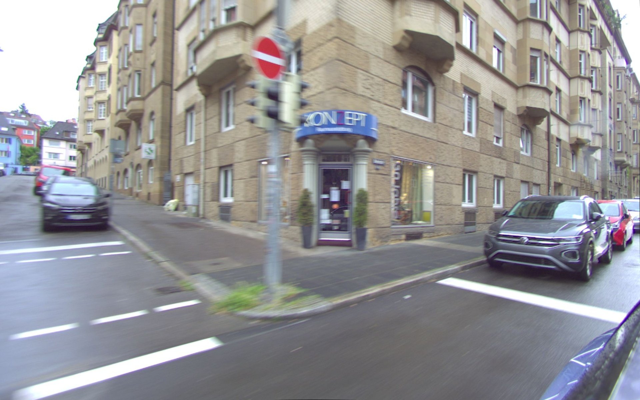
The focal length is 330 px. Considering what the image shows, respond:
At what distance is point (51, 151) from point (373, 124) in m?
94.2

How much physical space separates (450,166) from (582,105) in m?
18.3

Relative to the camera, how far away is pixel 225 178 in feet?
45.1

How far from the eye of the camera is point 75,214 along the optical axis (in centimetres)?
991

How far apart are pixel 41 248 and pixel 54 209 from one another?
105 inches

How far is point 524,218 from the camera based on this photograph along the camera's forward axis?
706cm

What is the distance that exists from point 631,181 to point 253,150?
171ft

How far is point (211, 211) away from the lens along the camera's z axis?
553 inches

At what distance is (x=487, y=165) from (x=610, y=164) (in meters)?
28.9

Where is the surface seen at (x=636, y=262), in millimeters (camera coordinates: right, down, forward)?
(7455, 1481, 7685)

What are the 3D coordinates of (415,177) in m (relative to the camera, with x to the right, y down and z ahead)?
(3.45, -0.61, 11.44)

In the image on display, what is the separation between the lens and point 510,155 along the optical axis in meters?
15.8

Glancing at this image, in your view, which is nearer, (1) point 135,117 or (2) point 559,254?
(2) point 559,254

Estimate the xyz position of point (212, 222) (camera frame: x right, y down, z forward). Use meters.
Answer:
(-4.08, 1.00, 13.10)

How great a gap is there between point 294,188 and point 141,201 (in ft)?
54.4

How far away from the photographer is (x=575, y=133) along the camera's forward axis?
76.1 ft

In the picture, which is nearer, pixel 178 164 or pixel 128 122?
pixel 178 164

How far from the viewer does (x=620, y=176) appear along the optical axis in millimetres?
36995

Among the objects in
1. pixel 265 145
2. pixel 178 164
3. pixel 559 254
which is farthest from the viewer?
pixel 178 164

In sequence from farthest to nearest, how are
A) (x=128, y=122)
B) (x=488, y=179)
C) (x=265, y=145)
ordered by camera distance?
(x=128, y=122), (x=488, y=179), (x=265, y=145)

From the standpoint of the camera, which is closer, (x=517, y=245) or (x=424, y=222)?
(x=517, y=245)

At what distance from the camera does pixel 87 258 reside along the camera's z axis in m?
6.94

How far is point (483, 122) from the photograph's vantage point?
13.8 meters
